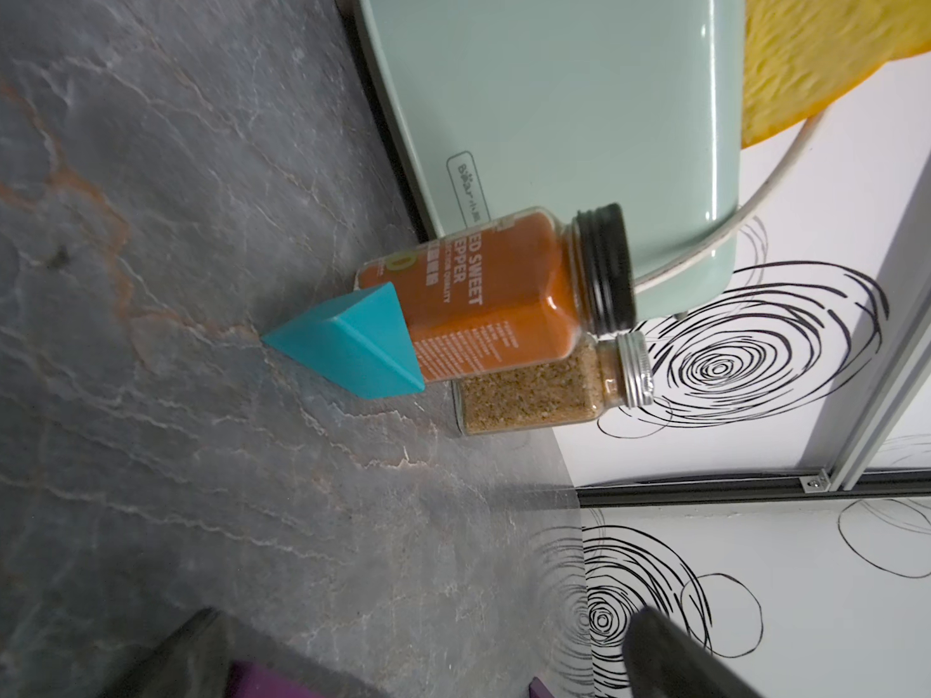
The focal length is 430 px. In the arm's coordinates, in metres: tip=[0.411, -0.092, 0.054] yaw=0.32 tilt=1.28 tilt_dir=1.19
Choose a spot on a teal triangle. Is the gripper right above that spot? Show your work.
Teal triangle: pixel (349, 339)
Going straight down, the gripper lands at: (254, 614)
Error right in the picture ≈ -0.002 m
Error up in the picture ≈ 0.071 m
Picture right, in the arm's axes = (cos(yaw), sin(yaw)) = (cos(0.32), sin(0.32)) = (0.949, 0.315)
Picture up, in the arm's axes = (-sin(yaw), cos(yaw)) = (-0.315, 0.949)
Move = error right × picture right + error up × picture up = -0.002 × (0.949, 0.315) + 0.071 × (-0.315, 0.949) = (-0.024, 0.067) m
New position = tip + move = (0.411, -0.092) + (-0.024, 0.067) = (0.387, -0.025) m
Length of the move = √((-0.024)² + 0.067²) = 0.071 m
Lined up (within 0.02 m)? 0.071 ≥ 0.02, so no
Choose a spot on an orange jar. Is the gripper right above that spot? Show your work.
Orange jar: pixel (505, 289)
Going straight down, the gripper lands at: (254, 614)
Error right in the picture ≈ 0.028 m
Error up in the picture ≈ 0.093 m
Picture right, in the arm's axes = (cos(yaw), sin(yaw)) = (cos(0.32), sin(0.32)) = (0.949, 0.315)
Picture up, in the arm's axes = (-sin(yaw), cos(yaw)) = (-0.315, 0.949)
Move = error right × picture right + error up × picture up = 0.028 × (0.949, 0.315) + 0.093 × (-0.315, 0.949) = (-0.003, 0.097) m
New position = tip + move = (0.411, -0.092) + (-0.003, 0.097) = (0.408, 0.005) m
Length of the move = √((-0.003)² + 0.097²) = 0.097 m
Lined up (within 0.02 m)? 0.097 ≥ 0.02, so no
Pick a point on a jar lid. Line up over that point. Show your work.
Jar lid: pixel (602, 228)
Going straight down, the gripper lands at: (254, 614)
Error right in the picture ≈ 0.030 m
Error up in the picture ≈ 0.107 m
Picture right, in the arm's axes = (cos(yaw), sin(yaw)) = (cos(0.32), sin(0.32)) = (0.949, 0.315)
Picture up, in the arm's axes = (-sin(yaw), cos(yaw)) = (-0.315, 0.949)
Move = error right × picture right + error up × picture up = 0.030 × (0.949, 0.315) + 0.107 × (-0.315, 0.949) = (-0.005, 0.111) m
New position = tip + move = (0.411, -0.092) + (-0.005, 0.111) = (0.406, 0.019) m
Length of the move = √((-0.005)² + 0.111²) = 0.111 m
Lined up already (within 0.02 m)? 0.111 ≥ 0.02, so no
